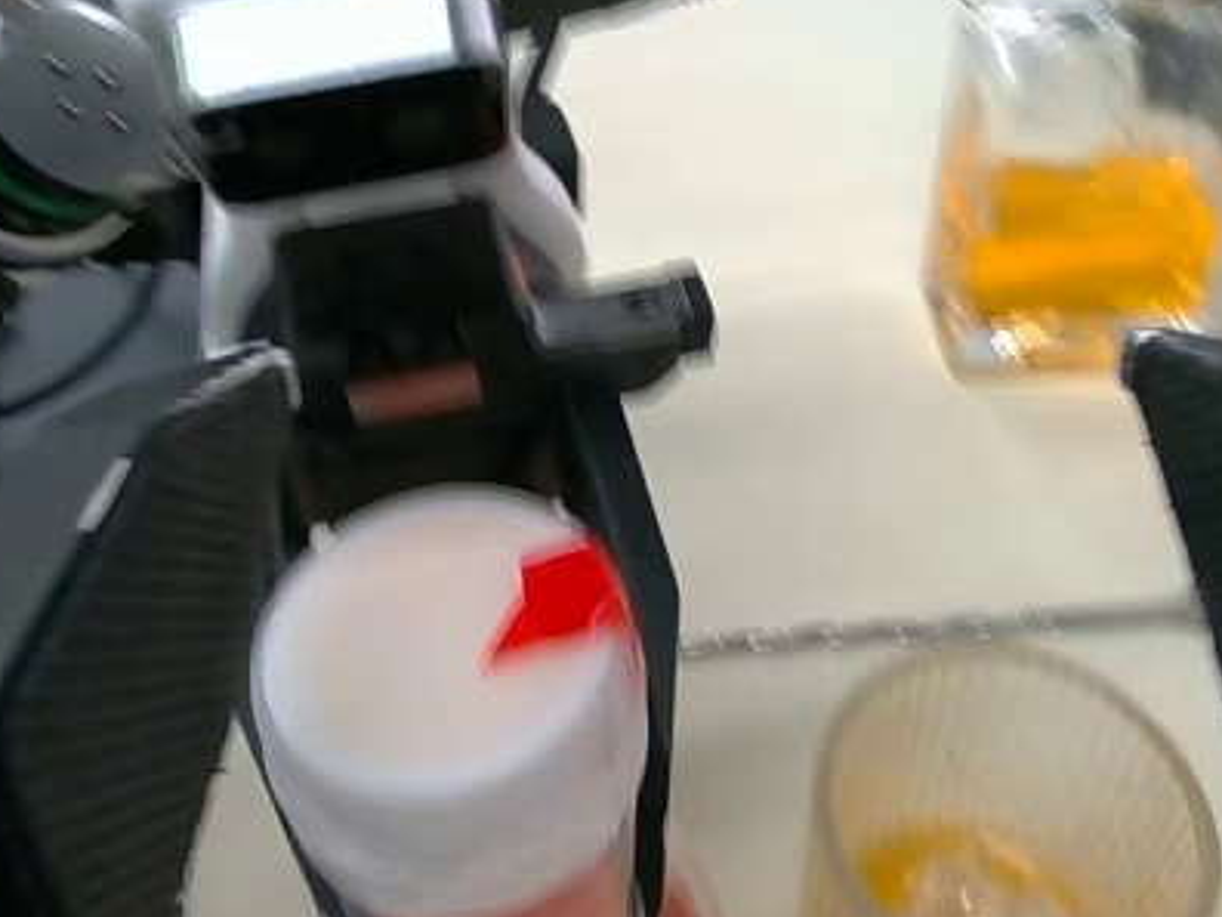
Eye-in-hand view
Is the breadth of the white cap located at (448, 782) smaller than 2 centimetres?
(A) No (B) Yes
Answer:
A
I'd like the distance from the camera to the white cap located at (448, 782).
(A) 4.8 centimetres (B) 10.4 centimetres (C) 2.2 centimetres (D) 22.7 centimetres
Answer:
B
